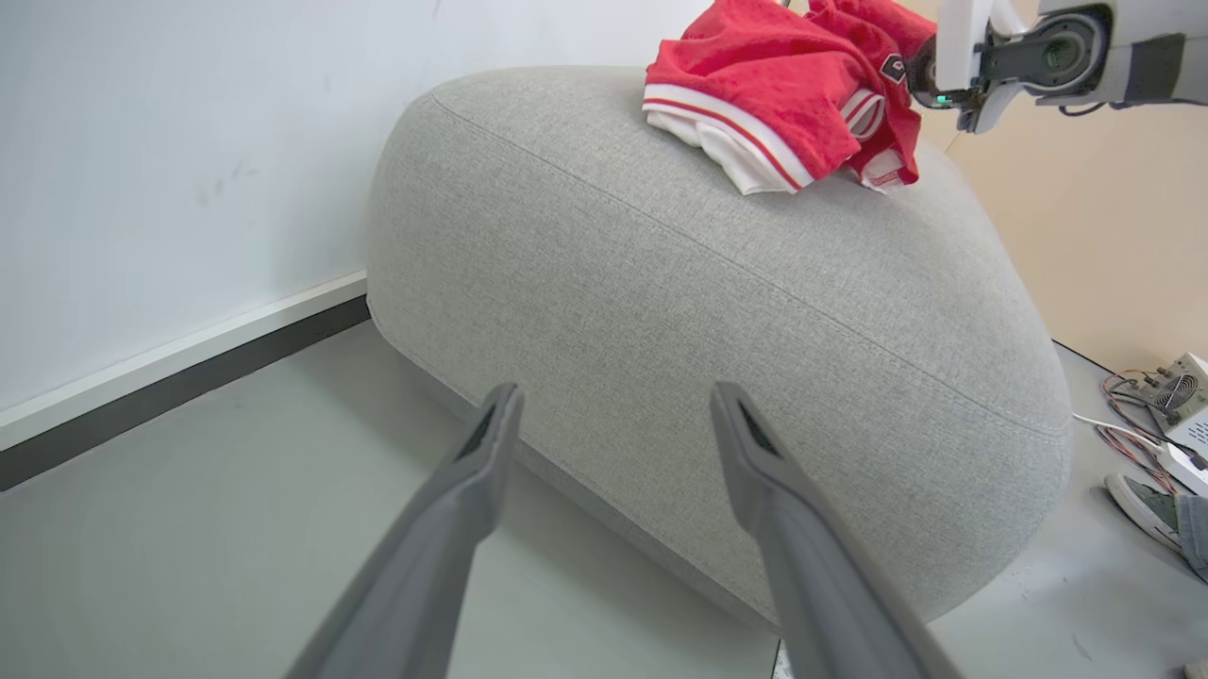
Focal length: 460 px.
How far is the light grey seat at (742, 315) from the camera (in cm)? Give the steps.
Real size ≈ 49.1 cm
Edge pixels: (435, 90), (1034, 530)
Size in pixels = √((1034 − 435)² + (530 − 90)²) = 743 px
Distance = focal length × real size ÷ size in pixels = 460 × 49.1 ÷ 743 = 30.4 cm
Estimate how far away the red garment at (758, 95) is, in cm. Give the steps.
Real size ≈ 17.7 cm
Edge pixels: (646, 95), (910, 95)
Size in pixels = 910 − 646 = 264 px
Distance = focal length × real size ÷ size in pixels = 460 × 17.7 ÷ 264 = 30.8 cm
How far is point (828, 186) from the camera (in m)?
0.334
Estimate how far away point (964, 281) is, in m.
0.301
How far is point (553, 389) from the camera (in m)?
0.342
